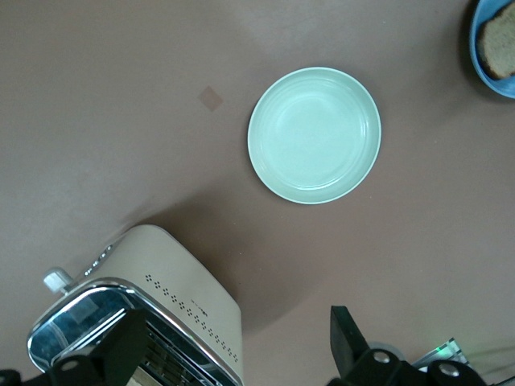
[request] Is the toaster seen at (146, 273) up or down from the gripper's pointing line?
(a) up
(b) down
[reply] (b)
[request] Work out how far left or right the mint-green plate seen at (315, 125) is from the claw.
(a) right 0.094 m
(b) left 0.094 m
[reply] (a)
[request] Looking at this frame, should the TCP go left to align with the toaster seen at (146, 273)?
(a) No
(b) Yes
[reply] (b)
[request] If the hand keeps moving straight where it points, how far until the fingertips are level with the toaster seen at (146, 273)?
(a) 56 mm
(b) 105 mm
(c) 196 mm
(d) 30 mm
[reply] (c)
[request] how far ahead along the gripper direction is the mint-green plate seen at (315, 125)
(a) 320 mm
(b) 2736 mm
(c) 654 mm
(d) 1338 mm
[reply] (a)
